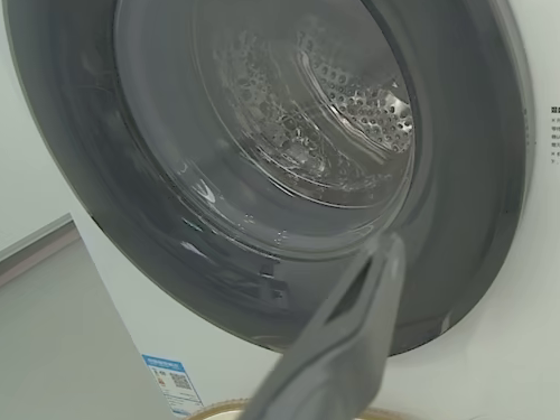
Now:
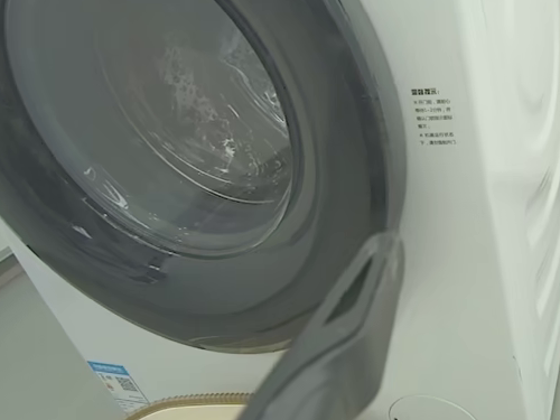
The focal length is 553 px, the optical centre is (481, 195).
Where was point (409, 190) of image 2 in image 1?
[527, 208]
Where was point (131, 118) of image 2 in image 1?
[229, 111]
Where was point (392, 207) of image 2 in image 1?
[513, 225]
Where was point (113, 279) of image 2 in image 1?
[193, 275]
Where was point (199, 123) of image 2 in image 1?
[304, 123]
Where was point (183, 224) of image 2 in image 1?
[269, 223]
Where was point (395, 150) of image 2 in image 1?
[526, 167]
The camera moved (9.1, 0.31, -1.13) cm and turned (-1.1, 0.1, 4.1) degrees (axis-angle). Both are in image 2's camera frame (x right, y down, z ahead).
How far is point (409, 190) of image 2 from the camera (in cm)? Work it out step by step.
Same point in image 1: (527, 208)
Lens distortion: small
With the camera's turn undone = (527, 208) rotated by (1.1, -0.1, -4.1) degrees = (526, 194)
Disparity in x = 526 - 409 = 117 px
Pixels from centre = 526 - 481 = 45 px
Depth = (focal length * move right - pixels from centre * move ahead) / disparity = (553 * 9.1 - 45 * (-1.13)) / 117 = (5032.3 - (-50.85)) / 117 = 5083.15 / 117 = 43.4 cm
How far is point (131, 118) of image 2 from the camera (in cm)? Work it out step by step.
Same point in image 1: (229, 111)
Lens distortion: small
With the camera's turn undone = (229, 111) rotated by (1.1, -0.1, -4.1) degrees = (221, 118)
Disparity in x = 221 - 131 = 90 px
Pixels from centre = 221 - 481 = -260 px
Depth = (focal length * move right - pixels from centre * move ahead) / disparity = (553 * 9.1 - (-260) * (-1.13)) / 90 = (5032.3 - 293.8) / 90 = 4738.5 / 90 = 52.6 cm
